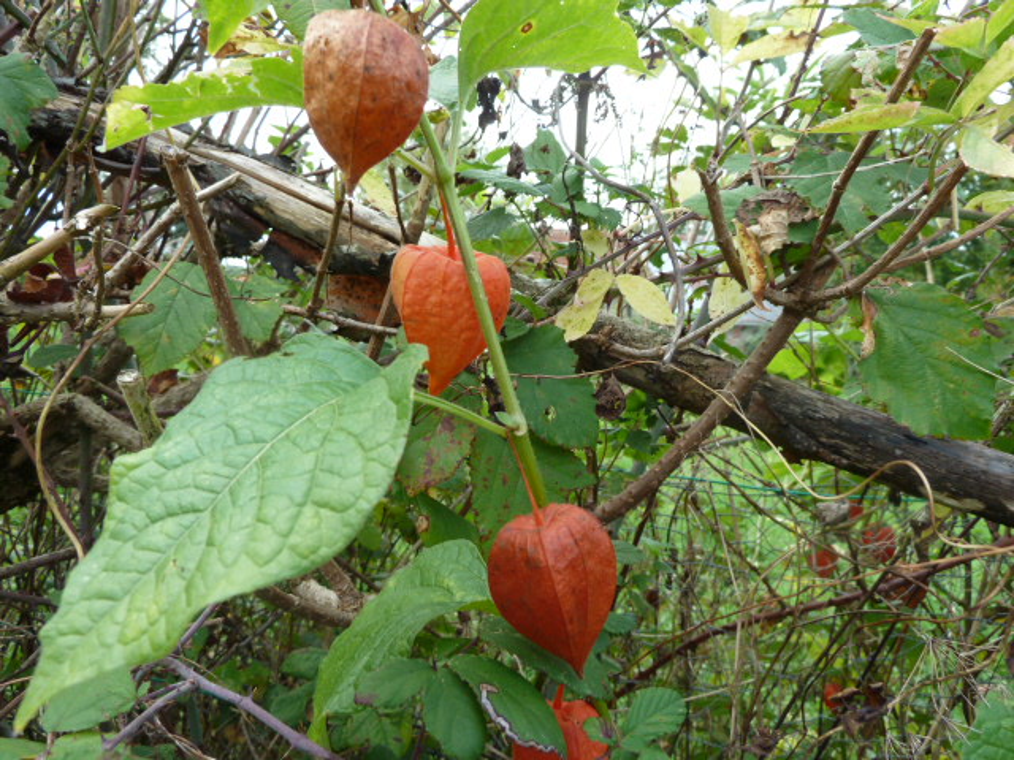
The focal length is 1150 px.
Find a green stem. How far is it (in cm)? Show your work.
Position in the image: (487, 319)
Opposite edges: (423, 116), (541, 505)
Size in pixels = √((541 − 423)² + (505 − 116)²) = 407 px
Physical size ≈ 13.9 cm
Depth = focal length × physical size / size in pixels = 1150 × 13.9 / 407 = 39.3 cm
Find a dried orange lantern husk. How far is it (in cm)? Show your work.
Position in the image: (362, 87)
Opposite edges: (357, 10), (358, 181)
Size in pixels = √((358 − 357)² + (181 − 10)²) = 171 px
Physical size ≈ 5.1 cm
Depth = focal length × physical size / size in pixels = 1150 × 5.1 / 171 = 34.3 cm
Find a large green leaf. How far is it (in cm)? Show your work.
Position in the image: (230, 504)
Opposite edges: (18, 713), (414, 349)
Size in pixels = √((414 − 18)² + (713 − 349)²) = 538 px
Physical size ≈ 14.6 cm
Depth = focal length × physical size / size in pixels = 1150 × 14.6 / 538 = 31.2 cm
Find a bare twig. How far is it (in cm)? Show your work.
Position in the image: (206, 250)
Opposite edges: (170, 148), (241, 355)
Size in pixels = √((241 − 170)² + (355 − 148)²) = 219 px
Physical size ≈ 9.1 cm
Depth = focal length × physical size / size in pixels = 1150 × 9.1 / 219 = 47.8 cm
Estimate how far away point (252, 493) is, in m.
0.31
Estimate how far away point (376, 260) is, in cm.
64.3
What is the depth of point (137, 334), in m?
0.61
